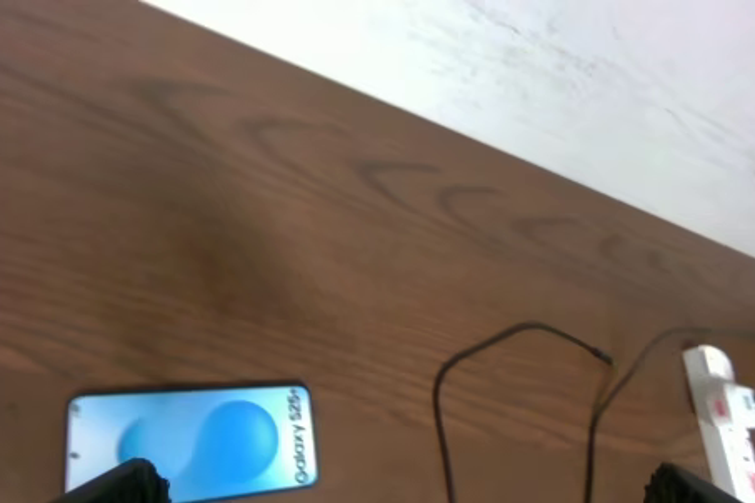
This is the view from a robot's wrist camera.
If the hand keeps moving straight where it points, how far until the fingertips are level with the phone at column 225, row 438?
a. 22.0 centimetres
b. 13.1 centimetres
a
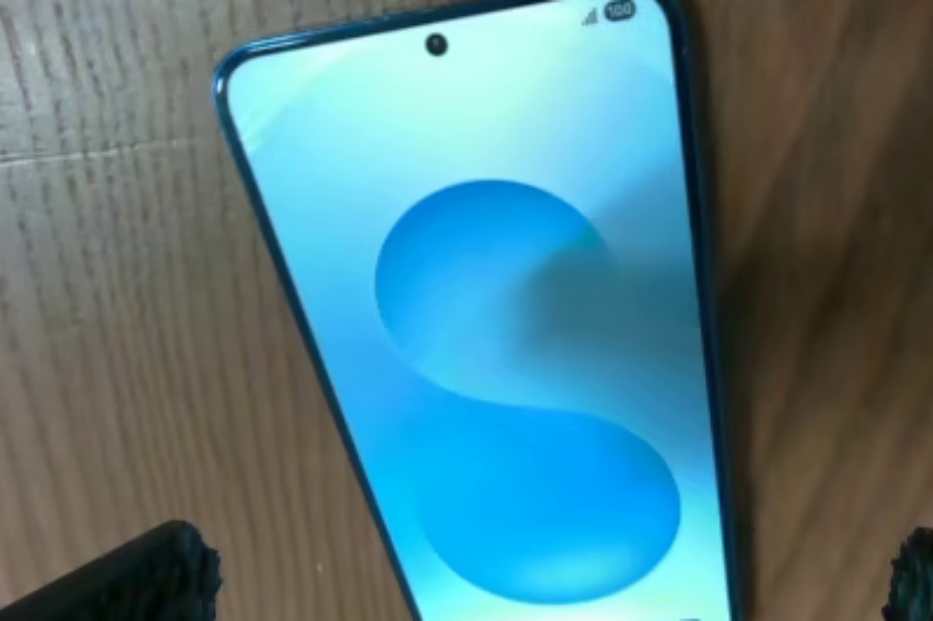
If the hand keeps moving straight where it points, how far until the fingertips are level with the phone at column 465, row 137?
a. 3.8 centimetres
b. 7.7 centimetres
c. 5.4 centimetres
c
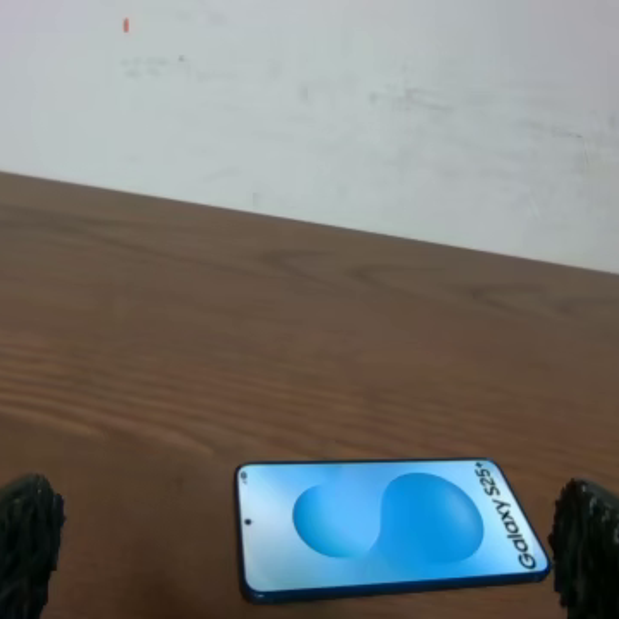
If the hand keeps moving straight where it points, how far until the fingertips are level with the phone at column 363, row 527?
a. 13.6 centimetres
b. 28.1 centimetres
a
